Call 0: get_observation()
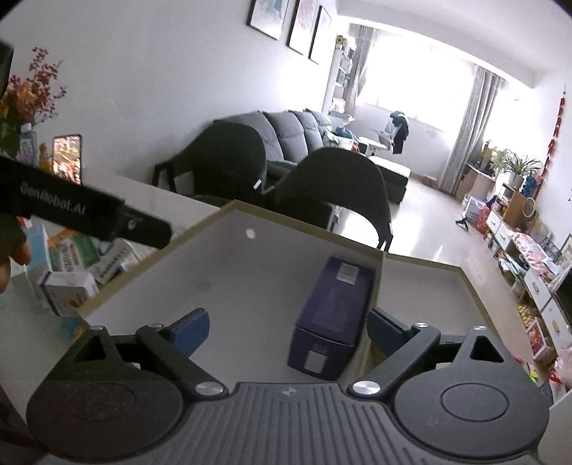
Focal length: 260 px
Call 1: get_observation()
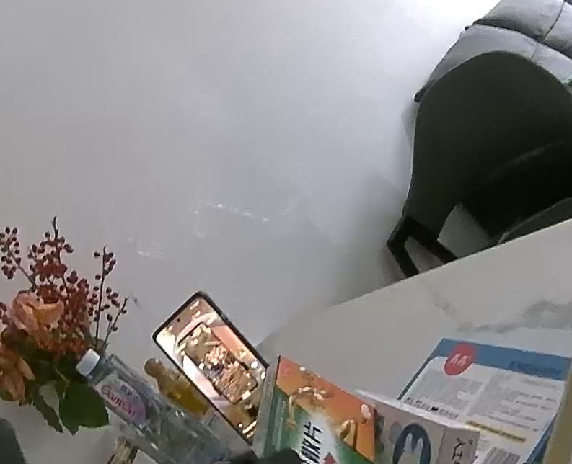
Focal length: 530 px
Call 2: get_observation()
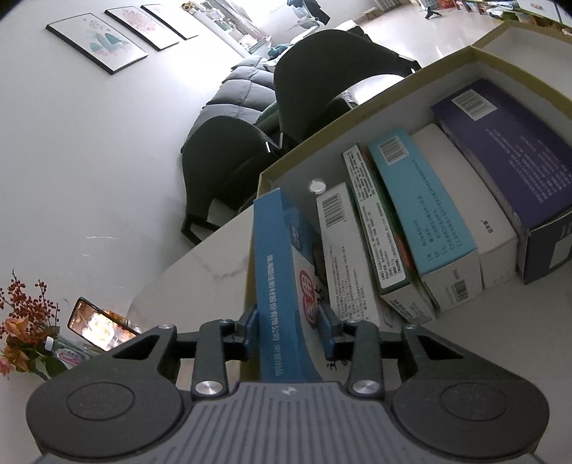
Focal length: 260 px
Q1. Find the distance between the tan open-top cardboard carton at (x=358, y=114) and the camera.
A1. Around 0.7 feet

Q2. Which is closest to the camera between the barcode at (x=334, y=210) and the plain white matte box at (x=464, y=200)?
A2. The plain white matte box

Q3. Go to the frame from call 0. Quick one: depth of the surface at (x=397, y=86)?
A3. Around 11.7 feet

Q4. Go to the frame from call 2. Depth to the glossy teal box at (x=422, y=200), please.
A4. Around 0.5 feet

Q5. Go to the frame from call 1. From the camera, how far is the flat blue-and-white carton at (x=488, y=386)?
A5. Around 1.2 feet

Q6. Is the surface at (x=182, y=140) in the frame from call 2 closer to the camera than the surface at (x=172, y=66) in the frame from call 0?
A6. No

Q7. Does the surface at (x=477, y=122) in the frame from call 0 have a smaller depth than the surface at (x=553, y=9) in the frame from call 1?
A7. No

